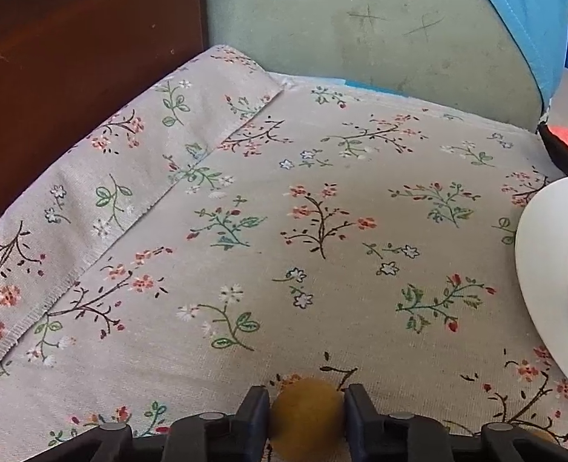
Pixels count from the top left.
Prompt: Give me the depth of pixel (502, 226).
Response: Approximately 9.7 in.

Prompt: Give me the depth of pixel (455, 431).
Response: Approximately 5.9 in.

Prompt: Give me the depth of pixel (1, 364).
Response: Approximately 7.1 in.

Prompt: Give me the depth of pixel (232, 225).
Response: Approximately 9.6 in.

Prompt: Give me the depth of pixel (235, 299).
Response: Approximately 8.0 in.

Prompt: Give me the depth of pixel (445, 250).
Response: Approximately 9.0 in.

